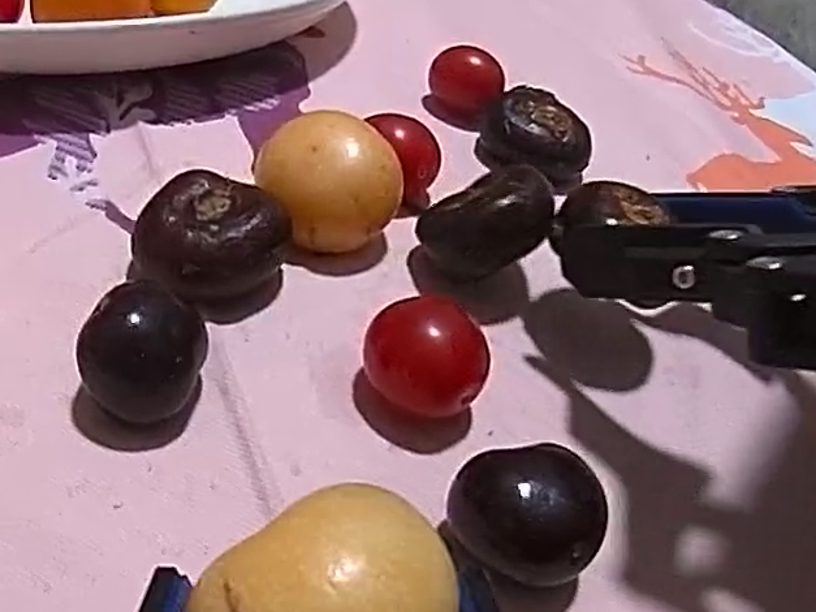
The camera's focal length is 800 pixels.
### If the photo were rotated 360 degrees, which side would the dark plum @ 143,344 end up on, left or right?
left

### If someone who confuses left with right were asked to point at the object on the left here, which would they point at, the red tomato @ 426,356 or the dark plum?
the red tomato

